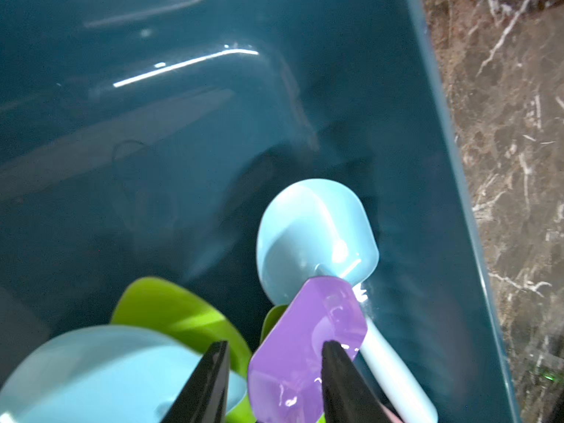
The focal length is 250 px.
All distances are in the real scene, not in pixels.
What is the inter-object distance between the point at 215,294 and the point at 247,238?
0.106ft

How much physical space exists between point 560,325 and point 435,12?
45.7 cm

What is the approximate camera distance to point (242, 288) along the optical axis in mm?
136

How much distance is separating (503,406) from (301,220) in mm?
135

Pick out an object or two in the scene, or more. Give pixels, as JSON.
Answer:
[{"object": "purple shovel", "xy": [306, 336]}]

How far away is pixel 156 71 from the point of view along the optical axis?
11.1cm

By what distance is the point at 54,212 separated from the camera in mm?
98

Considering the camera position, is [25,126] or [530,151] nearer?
[25,126]

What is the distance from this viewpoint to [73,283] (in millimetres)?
102

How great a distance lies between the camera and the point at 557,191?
1.133 ft

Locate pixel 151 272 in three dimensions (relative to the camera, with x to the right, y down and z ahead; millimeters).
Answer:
(-62, 27, 116)

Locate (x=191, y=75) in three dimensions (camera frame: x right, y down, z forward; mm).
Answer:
(-44, -61, 117)

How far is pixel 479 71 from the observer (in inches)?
9.60

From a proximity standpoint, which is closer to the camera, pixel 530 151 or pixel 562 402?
pixel 530 151

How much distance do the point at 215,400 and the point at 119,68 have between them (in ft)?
0.41

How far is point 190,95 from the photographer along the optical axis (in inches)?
4.65

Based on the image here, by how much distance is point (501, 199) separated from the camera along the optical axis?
0.910ft

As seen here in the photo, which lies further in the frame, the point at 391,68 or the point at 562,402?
the point at 562,402
